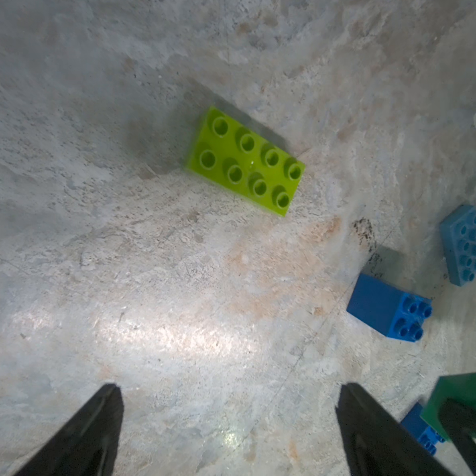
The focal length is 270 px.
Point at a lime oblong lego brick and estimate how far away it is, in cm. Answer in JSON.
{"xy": [233, 157], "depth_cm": 14.4}
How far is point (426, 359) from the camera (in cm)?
27.2
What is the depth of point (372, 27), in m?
0.176
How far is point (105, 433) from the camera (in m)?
0.081
